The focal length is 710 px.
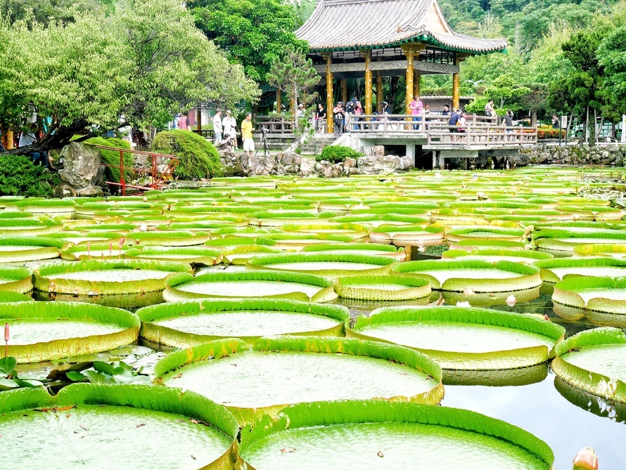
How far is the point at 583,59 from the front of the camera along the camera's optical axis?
91.9 feet

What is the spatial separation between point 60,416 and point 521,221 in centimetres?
758

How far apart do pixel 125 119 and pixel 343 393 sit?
1171 cm

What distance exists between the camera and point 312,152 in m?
26.9

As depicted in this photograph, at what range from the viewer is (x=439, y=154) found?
25607mm

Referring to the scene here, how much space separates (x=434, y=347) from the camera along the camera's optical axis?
389 centimetres

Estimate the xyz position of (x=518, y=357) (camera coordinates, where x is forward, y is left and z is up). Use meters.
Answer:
(3.69, -1.07, -0.64)

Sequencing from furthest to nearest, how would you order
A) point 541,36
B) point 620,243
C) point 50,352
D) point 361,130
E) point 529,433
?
point 541,36 > point 361,130 > point 620,243 > point 50,352 > point 529,433

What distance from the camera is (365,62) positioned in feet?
97.0

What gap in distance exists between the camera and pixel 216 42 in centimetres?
2805

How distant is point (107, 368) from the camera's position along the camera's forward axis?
11.0 ft

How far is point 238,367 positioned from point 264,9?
2631 cm

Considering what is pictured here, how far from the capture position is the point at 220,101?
72.6ft

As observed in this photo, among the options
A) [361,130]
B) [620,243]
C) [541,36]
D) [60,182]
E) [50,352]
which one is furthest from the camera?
[541,36]

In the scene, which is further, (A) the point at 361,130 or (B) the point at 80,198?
(A) the point at 361,130

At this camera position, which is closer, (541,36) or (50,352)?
(50,352)

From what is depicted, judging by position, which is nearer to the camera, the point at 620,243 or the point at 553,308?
the point at 553,308

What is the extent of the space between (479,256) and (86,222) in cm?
520

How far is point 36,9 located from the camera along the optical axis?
80.2 ft

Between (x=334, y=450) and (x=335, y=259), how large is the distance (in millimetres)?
4101

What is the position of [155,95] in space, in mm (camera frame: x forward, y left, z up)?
(13870, 3076, 2714)

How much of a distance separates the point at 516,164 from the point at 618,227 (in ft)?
69.0

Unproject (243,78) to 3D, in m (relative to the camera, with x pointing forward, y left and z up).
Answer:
(21.52, 2.10, 4.75)
